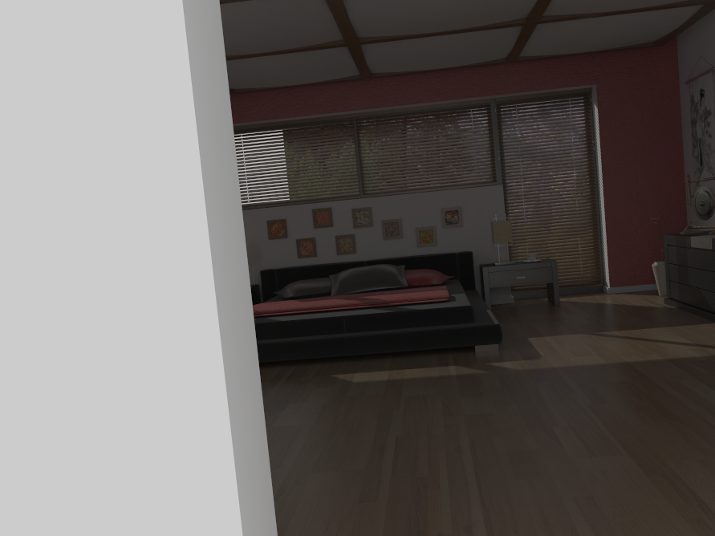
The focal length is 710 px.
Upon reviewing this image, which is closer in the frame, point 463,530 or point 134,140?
point 134,140

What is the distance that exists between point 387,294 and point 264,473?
15.0ft

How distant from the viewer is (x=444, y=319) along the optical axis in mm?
4992

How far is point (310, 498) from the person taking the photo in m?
2.52

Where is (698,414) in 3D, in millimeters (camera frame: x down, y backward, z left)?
(632, -3040, -1472)

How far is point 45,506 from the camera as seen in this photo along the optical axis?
1.07m

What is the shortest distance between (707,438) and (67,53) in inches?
104

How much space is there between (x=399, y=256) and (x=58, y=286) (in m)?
6.31

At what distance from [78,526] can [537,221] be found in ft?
22.5

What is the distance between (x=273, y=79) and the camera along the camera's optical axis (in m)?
6.47

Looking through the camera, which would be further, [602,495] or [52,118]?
[602,495]

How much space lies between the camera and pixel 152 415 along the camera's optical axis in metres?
1.04

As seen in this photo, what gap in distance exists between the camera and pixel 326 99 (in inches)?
289

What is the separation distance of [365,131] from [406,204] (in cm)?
96

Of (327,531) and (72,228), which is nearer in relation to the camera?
(72,228)

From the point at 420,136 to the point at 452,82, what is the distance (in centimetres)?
63

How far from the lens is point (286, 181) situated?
7.62 m

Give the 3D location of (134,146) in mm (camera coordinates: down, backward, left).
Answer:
(-172, -1013, 315)

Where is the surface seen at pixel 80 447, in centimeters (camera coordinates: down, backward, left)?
(27, -105, 41)

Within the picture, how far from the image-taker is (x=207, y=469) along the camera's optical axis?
1.04 metres

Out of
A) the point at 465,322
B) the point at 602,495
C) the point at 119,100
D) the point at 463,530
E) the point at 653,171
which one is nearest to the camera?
the point at 119,100

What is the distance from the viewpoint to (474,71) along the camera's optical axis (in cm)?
719

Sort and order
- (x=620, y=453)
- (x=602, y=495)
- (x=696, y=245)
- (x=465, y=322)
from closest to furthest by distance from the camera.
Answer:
1. (x=602, y=495)
2. (x=620, y=453)
3. (x=465, y=322)
4. (x=696, y=245)
